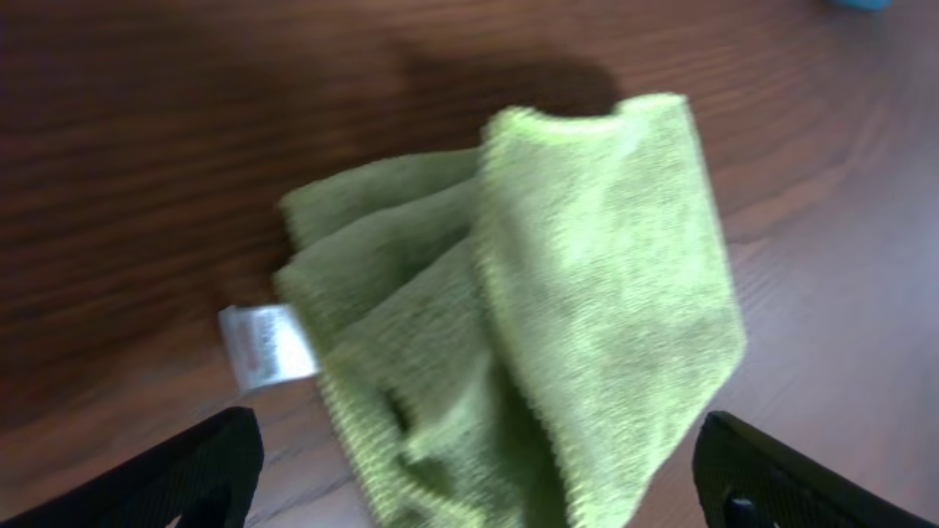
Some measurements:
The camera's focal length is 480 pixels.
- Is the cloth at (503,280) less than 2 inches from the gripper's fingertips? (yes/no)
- yes
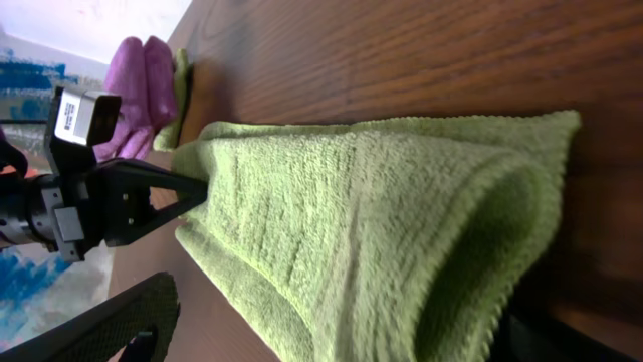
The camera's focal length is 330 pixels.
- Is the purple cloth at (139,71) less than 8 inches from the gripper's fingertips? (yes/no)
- no
